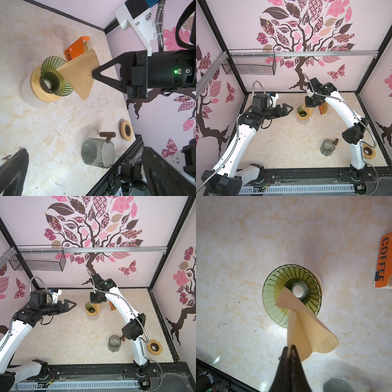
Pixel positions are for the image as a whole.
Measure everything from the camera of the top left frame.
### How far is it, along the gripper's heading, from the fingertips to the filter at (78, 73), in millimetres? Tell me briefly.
About 185 millimeters.

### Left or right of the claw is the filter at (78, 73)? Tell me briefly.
Left!

